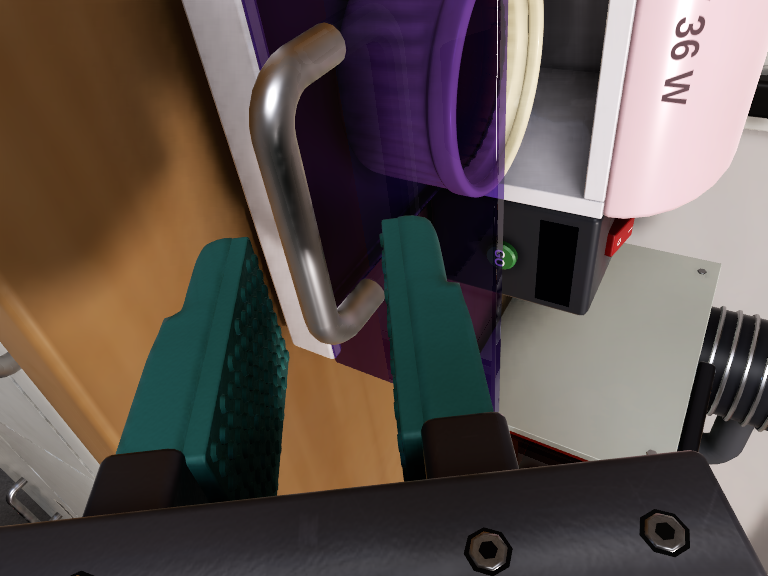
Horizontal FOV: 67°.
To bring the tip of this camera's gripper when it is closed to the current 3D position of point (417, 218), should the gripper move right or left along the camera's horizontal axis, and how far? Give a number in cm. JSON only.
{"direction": "right", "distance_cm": 1.9}

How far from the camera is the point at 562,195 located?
0.29 m

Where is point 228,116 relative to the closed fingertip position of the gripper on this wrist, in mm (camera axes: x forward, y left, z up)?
(43, 34, 53)

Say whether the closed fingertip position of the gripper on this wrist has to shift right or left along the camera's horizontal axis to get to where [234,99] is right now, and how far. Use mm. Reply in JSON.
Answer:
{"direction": "left", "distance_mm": 31}

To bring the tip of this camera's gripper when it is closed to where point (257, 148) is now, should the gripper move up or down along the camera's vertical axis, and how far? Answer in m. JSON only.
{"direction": "up", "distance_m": 0.032}

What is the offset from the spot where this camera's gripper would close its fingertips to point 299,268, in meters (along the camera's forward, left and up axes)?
(0.020, 0.010, 0.006)

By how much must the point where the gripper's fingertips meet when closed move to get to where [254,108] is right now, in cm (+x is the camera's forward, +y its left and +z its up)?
(-0.6, 1.6, 4.0)

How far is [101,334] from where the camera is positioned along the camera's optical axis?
6.73 inches

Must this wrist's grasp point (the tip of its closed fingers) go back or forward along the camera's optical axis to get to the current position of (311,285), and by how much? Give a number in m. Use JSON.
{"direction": "forward", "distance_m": 0.024}

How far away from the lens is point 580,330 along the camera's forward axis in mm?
520

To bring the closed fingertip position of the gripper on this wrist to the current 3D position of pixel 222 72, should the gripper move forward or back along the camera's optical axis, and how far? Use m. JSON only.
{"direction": "forward", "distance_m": 0.033}

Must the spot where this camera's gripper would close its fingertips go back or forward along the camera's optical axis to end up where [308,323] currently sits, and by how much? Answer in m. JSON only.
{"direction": "forward", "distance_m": 0.035}

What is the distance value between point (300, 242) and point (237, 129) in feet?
0.17

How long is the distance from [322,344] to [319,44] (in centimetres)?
12.7

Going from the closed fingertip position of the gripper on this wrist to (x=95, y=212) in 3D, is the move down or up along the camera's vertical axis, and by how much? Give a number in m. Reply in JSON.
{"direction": "up", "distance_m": 0.022}

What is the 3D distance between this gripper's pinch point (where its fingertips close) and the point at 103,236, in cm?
7.6

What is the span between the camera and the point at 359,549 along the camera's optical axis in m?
0.06

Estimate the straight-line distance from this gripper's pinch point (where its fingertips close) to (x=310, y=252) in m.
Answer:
0.02

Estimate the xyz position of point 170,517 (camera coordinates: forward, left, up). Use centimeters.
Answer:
(6.6, 2.4, -2.6)
